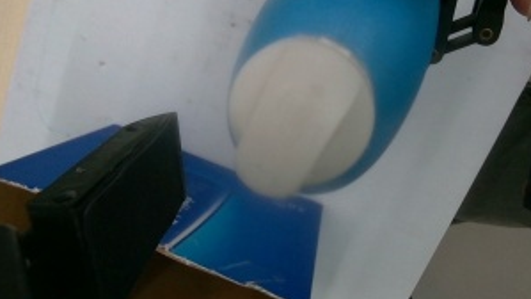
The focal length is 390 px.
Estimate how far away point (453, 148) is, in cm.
40.4
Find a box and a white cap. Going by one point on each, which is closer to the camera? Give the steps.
Box: pixel (231, 264), depth ~ 27.8 cm
White cap: pixel (302, 96), depth ~ 8.3 cm
Comparison: 8.3 < 27.8
Closer: white cap
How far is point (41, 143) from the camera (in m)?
0.433
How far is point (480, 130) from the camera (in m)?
0.399
